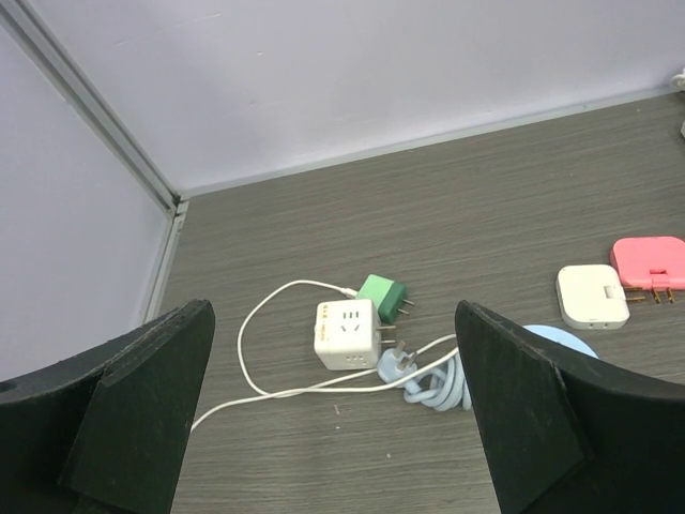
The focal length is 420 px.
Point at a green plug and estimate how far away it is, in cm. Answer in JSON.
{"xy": [386, 293], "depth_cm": 44.9}
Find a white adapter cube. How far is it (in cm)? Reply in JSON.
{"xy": [348, 323], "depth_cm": 40.5}
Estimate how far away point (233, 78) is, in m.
0.570
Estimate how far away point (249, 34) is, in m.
0.525
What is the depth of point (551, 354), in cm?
9.3
